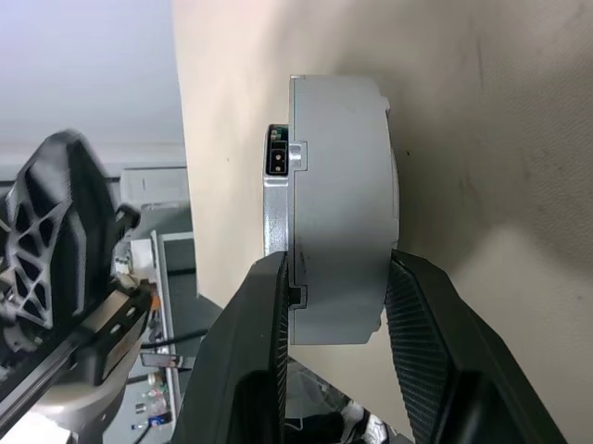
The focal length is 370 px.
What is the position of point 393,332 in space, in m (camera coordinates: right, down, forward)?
(0.024, 0.026, 0.087)

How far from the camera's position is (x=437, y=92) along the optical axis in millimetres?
114

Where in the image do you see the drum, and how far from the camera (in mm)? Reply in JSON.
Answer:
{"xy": [338, 185], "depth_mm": 87}

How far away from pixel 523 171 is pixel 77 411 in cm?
19.6

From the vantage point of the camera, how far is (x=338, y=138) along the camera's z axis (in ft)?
0.299

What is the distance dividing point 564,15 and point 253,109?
0.233 metres

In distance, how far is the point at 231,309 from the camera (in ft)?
0.231

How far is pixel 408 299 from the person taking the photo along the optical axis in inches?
3.00

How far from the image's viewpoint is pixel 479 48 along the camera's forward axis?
0.100 m

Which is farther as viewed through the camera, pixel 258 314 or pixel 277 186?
pixel 277 186

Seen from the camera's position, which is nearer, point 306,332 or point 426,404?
point 426,404

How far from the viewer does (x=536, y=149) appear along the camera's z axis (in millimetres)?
90

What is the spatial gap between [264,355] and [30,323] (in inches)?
4.49

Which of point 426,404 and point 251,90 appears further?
point 251,90

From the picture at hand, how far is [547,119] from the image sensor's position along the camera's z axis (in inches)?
3.40

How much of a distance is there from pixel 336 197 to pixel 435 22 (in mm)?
71

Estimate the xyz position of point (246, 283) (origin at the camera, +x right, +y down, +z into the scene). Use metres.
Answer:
(-0.010, 0.013, 0.075)

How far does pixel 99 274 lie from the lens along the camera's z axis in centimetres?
12.3
